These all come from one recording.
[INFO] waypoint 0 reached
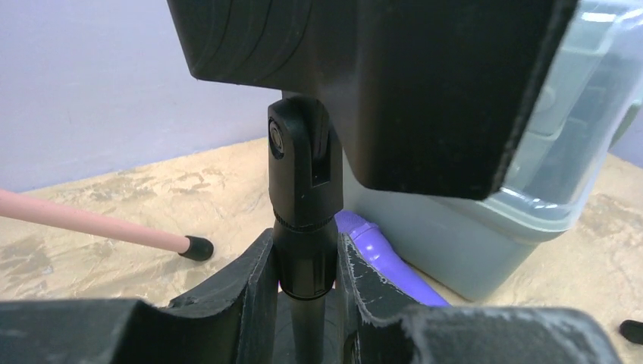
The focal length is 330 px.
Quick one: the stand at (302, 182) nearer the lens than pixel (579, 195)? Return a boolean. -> true
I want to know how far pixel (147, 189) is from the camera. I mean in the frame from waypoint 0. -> approximately 34.9 cm
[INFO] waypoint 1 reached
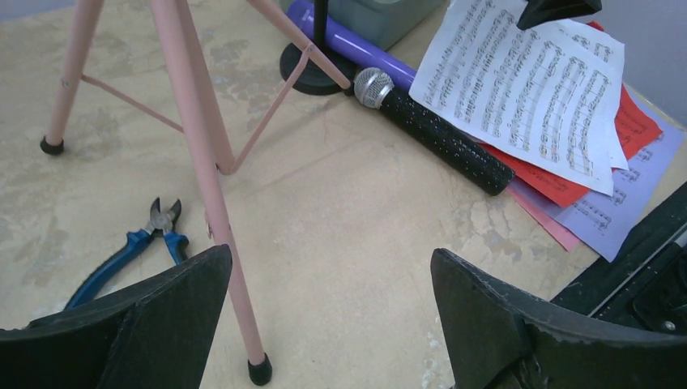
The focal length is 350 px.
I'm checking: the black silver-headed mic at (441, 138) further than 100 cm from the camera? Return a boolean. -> false
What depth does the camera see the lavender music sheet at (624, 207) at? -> approximately 44.8 cm
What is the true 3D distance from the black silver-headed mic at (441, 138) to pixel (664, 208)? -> approximately 31.6 cm
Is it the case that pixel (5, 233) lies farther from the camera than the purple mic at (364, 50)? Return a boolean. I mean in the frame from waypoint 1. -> false
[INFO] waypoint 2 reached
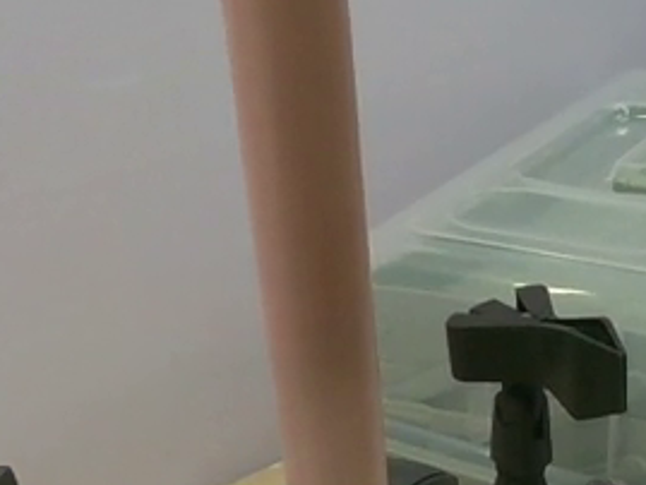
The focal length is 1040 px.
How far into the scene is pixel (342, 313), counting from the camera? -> approximately 17.0 cm
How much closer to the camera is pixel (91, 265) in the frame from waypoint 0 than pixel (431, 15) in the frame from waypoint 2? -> 43.9 cm
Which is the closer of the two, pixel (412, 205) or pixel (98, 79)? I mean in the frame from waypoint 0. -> pixel (412, 205)
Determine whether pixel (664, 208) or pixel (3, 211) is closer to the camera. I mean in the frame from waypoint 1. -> pixel (3, 211)
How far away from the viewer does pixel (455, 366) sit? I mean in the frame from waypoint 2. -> approximately 41.9 cm
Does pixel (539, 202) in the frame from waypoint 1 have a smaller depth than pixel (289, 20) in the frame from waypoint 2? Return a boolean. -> false
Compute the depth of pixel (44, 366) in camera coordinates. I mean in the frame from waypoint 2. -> approximately 61.8 cm
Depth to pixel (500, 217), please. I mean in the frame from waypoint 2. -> approximately 53.8 cm
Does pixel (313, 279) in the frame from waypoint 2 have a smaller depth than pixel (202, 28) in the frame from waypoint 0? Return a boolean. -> false
